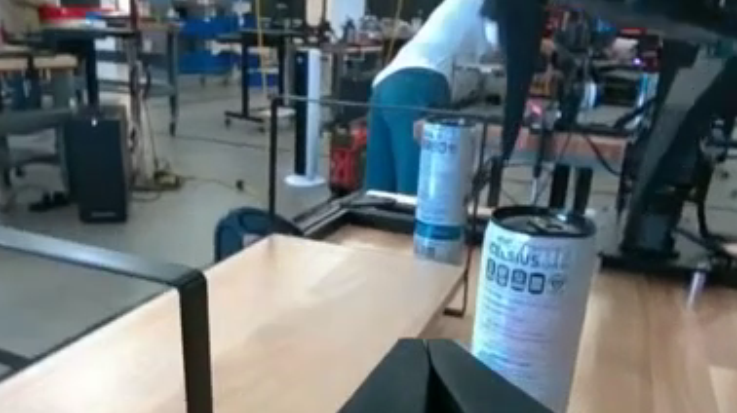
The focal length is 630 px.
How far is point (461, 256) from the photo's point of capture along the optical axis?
0.706 metres

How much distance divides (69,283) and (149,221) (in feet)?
3.045

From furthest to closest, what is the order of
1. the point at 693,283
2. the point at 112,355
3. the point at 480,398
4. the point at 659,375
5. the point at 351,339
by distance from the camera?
the point at 693,283 → the point at 659,375 → the point at 351,339 → the point at 112,355 → the point at 480,398

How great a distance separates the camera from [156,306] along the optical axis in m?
0.457

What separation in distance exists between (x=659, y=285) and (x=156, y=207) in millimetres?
3532

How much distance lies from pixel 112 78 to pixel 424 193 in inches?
165.92

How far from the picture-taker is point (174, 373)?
1.213 feet

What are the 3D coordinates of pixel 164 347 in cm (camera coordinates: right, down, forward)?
(-13.1, 9.1, 40.0)

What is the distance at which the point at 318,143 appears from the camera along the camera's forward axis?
157.40 inches

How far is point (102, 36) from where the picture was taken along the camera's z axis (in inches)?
151.96

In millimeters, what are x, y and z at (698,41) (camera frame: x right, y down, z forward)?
(153, -76, 297)

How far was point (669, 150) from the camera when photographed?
0.304m

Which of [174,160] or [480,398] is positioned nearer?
[480,398]

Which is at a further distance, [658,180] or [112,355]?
[112,355]

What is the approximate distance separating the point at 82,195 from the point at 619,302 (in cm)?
344.7

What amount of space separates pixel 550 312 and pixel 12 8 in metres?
4.054

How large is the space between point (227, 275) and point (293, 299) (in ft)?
0.241

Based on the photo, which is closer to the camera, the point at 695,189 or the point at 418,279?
the point at 418,279

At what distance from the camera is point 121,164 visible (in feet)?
11.571

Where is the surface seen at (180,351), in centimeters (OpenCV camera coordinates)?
(-11.9, 9.2, 39.5)

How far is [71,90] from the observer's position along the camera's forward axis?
385.1 centimetres

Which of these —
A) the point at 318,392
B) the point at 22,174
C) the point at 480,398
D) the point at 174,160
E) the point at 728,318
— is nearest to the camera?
the point at 480,398

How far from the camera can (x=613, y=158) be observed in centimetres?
174.9
